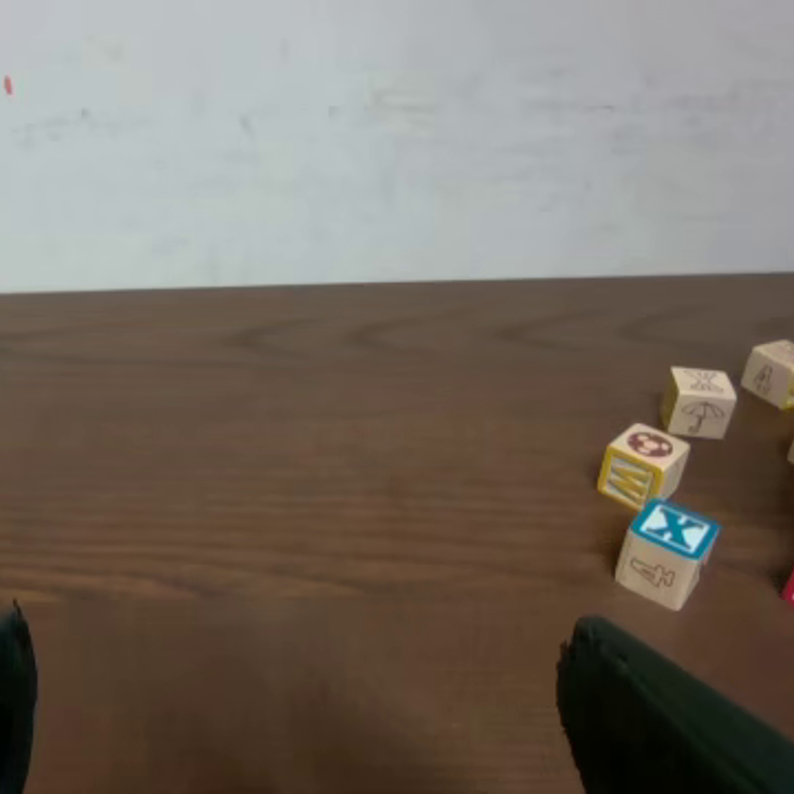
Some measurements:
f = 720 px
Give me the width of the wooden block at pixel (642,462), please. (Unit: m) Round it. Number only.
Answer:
0.04
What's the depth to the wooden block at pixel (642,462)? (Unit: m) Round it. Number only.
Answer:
0.34
